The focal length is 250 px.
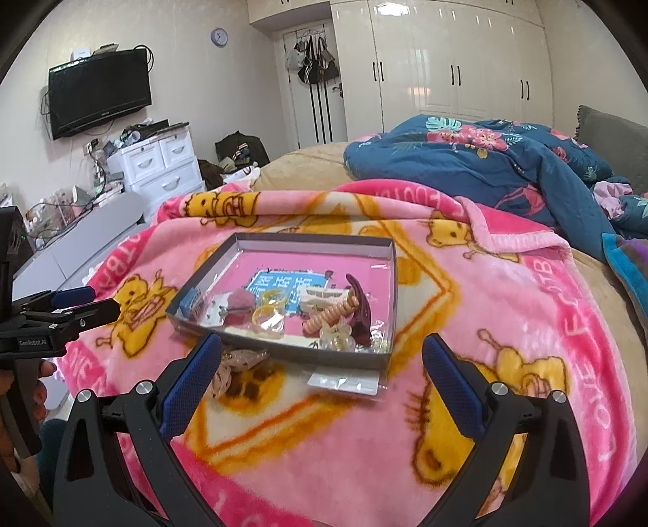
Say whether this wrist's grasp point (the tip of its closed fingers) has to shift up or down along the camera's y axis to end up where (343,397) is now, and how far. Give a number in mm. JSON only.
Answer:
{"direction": "down", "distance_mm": 97}

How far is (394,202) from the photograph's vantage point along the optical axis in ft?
1.663

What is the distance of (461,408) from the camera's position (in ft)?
0.228

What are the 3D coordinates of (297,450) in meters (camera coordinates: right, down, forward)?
(-0.023, 0.170, 0.185)

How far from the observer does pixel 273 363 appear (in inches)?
10.70

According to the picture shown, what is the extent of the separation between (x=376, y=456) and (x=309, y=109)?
354.1 centimetres

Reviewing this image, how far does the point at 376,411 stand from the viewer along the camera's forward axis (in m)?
0.213

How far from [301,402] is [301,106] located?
11.573 feet

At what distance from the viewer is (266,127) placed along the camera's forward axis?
268.6cm

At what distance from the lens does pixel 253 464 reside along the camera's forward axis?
6.74 inches

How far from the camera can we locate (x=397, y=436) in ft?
0.605

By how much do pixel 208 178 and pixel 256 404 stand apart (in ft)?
5.615

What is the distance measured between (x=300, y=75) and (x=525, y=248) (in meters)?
3.339

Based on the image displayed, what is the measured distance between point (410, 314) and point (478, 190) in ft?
1.276

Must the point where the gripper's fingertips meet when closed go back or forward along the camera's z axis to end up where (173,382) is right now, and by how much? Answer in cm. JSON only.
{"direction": "back", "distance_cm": 5.8}

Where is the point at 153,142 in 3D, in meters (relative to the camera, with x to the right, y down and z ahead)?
(-1.003, -0.741, 1.087)

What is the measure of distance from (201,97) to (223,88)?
1.111 ft

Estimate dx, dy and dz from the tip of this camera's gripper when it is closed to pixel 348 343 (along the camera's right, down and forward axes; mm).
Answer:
(28, 47, 135)

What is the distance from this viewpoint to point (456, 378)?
0.078 metres

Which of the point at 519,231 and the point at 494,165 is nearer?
the point at 519,231

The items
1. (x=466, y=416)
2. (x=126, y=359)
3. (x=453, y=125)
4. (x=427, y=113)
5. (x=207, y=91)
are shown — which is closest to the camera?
(x=466, y=416)

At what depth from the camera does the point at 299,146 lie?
326.6cm

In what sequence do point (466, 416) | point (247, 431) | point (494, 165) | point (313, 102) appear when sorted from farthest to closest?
point (313, 102) → point (494, 165) → point (247, 431) → point (466, 416)

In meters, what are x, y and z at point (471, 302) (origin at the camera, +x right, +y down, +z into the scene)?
(0.212, 0.050, 0.304)

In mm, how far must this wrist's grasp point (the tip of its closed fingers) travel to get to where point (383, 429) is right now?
145

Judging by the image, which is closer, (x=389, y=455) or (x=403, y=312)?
(x=389, y=455)

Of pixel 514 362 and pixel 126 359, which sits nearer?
pixel 514 362
